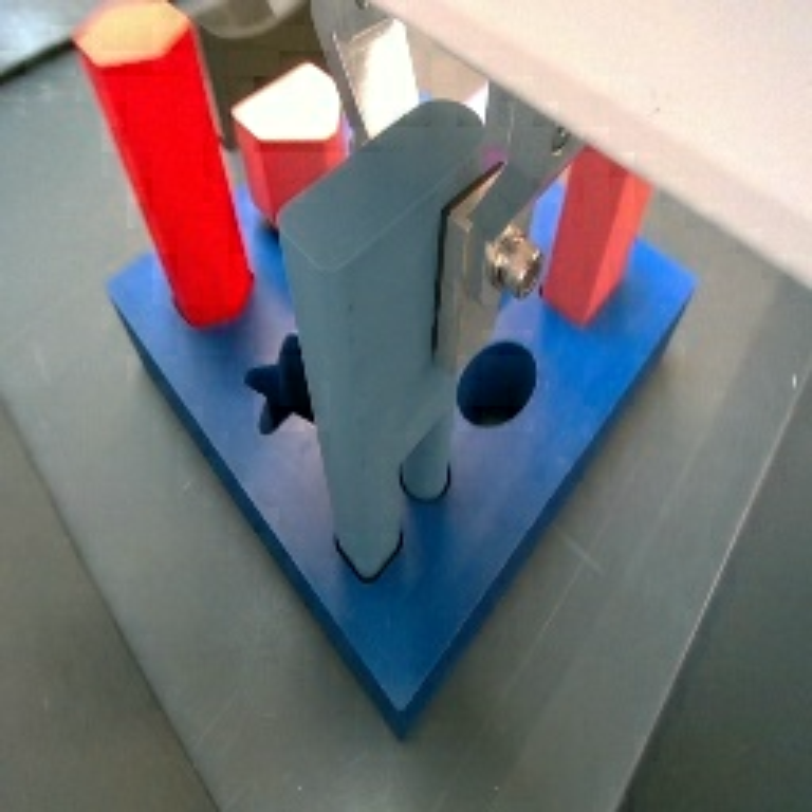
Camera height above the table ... 23.4 cm.
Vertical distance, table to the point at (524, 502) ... 4.7 cm.
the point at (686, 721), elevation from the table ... 1.7 cm.
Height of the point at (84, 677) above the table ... 2.3 cm.
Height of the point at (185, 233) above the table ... 9.4 cm.
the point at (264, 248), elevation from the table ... 5.0 cm.
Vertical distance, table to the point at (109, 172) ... 0.0 cm.
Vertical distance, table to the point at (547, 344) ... 4.8 cm.
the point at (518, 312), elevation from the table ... 4.8 cm.
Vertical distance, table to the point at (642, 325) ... 4.8 cm.
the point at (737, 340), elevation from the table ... 0.0 cm.
